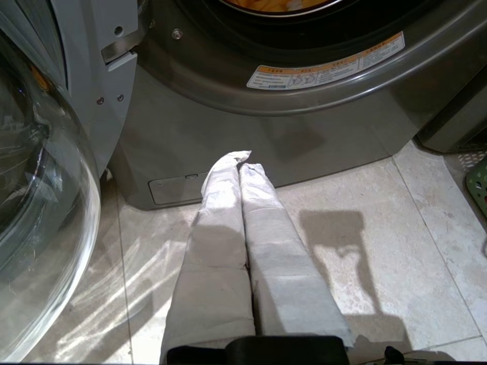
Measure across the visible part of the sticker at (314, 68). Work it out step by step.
Actual size ≈ 24.0 cm
Edge pixels: (246, 85), (403, 48)
Size in the image = √((403 - 246)² + (85 - 48)²) = 161 px
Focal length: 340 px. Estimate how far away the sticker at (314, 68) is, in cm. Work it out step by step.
Distance = focal length × actual size / size in the image = 340 × 24.0 / 161 = 50.7 cm
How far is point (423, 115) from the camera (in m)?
0.65
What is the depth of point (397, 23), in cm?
46.8
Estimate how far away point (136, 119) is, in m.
0.46
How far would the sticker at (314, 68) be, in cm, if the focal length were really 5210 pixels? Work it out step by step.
Distance = focal length × actual size / size in the image = 5210 × 24.0 / 161 = 776.6 cm
